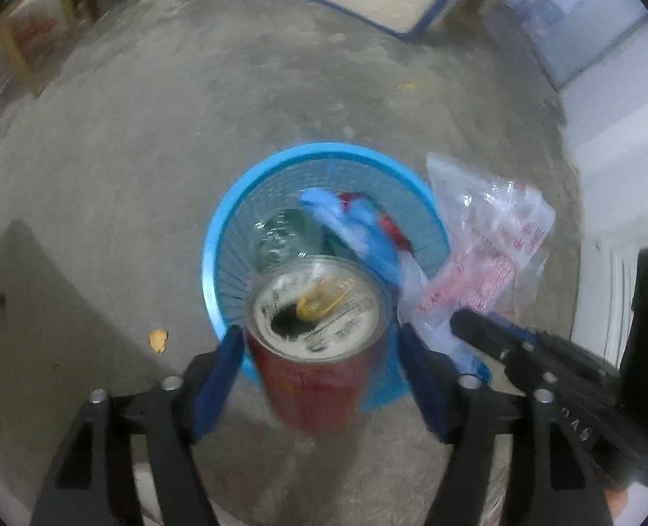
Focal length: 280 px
**Question:** Is pixel x=162, y=241 less than 0.62 meters from the camera?
**Answer:** Yes

**Question:** Pixel x=386, y=43 is how far from pixel x=164, y=144?
**Answer:** Close to 0.744 meters.

**Question:** What's farther from the viewpoint: pixel x=205, y=425 or pixel x=386, y=43?
**Answer:** It would be pixel x=386, y=43.

**Question:** Taking depth into account, what's the distance between pixel x=162, y=241 and pixel x=205, y=425?
**Answer:** Estimated: 0.411 meters.

